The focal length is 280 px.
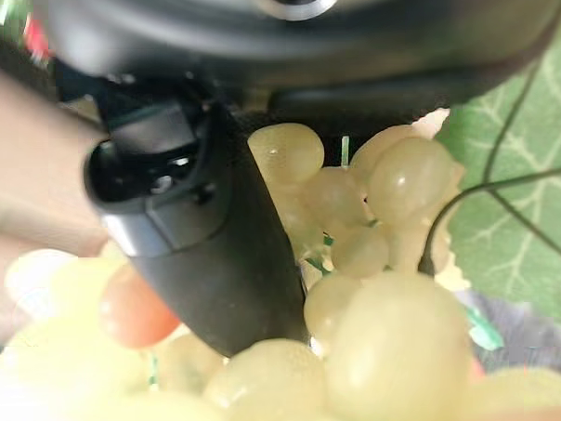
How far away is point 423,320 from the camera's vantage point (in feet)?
0.149

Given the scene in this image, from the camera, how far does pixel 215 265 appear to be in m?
0.057

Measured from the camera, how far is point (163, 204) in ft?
0.135

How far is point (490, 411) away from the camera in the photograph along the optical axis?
0.138 ft

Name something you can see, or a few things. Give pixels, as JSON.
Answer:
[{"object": "grapes", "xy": [361, 296]}]

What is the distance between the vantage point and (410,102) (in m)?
0.062

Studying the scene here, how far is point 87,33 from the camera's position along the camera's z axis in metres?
0.040

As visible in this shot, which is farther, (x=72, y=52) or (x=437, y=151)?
(x=437, y=151)

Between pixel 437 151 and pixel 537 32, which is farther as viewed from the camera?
pixel 437 151

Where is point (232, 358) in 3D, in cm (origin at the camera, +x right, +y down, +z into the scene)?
(-1.2, 3.8, 7.0)

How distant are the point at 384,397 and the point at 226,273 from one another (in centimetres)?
3.8

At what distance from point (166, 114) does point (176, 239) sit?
0.063 feet

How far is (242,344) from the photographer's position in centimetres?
7.2

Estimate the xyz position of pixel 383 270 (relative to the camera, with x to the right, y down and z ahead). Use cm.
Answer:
(3.5, 2.1, 9.4)

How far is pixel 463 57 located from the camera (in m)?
0.053

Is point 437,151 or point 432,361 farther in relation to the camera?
point 437,151

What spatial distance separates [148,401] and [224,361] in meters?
0.022

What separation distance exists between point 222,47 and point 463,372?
60 mm
